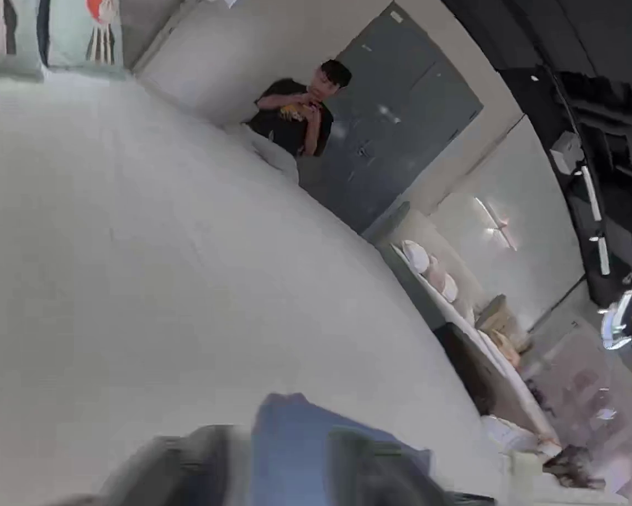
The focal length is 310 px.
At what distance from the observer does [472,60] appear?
8.858ft

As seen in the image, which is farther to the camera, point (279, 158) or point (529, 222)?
point (529, 222)

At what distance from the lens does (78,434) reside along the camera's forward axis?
0.122 meters

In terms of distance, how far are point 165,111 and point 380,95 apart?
2437 millimetres

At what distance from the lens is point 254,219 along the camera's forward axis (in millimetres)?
629

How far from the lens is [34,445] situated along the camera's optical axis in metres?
0.097

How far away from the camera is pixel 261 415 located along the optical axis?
0.794 feet

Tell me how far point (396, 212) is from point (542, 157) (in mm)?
2237

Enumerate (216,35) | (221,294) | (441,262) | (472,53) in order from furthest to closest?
(441,262) → (472,53) → (216,35) → (221,294)

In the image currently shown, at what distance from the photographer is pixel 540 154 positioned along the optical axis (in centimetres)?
330.1

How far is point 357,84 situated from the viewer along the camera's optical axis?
2.698 m

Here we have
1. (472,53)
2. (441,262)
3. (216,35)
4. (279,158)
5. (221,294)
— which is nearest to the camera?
(221,294)

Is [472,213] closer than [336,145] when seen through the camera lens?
No

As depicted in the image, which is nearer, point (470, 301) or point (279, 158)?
point (279, 158)

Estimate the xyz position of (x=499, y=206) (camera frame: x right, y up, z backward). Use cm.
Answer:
(230.1, 64.1, -355.8)

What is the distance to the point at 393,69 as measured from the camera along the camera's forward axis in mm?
2679

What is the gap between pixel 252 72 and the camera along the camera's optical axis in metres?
2.424

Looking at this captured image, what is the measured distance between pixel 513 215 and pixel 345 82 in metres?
3.084

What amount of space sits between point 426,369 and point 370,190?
2.712 m

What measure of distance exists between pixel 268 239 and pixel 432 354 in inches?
24.07

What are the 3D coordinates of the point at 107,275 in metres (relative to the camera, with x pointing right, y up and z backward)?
(-0.182, -0.015, -0.236)

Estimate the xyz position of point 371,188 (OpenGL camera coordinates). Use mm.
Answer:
(579, 681, -3226)

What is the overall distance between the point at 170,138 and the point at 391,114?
2700mm
